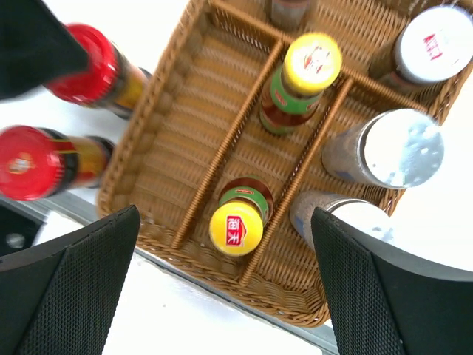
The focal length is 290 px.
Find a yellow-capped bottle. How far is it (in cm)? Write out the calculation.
Position in the image: (244, 212)
Opposite edges: (219, 207), (265, 224)
Size in the image = √((265 - 219)² + (224 - 207)²) = 49 px
Actual size ≈ 3.0 cm
Distance = focal length · actual size / size in the image = 290 · 3.0 / 49 = 17.8 cm
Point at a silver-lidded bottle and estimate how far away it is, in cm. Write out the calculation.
Position in the image: (395, 151)
Opposite edges: (375, 116), (390, 188)
Size in the image = √((390 - 375)² + (188 - 116)²) = 74 px
Actual size ≈ 5.3 cm
Distance = focal length · actual size / size in the image = 290 · 5.3 / 74 = 20.8 cm
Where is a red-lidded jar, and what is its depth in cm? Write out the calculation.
Position in the image: (45, 163)
Opposite edges: (56, 132), (56, 193)
Size in the image = 193 - 132 = 61 px
Actual size ≈ 5.6 cm
Distance = focal length · actual size / size in the image = 290 · 5.6 / 61 = 26.6 cm
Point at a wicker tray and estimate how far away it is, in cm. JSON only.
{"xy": [194, 137], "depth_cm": 36.6}
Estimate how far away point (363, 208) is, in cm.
21.2
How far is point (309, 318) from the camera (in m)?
0.32
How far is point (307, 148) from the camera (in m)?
0.34
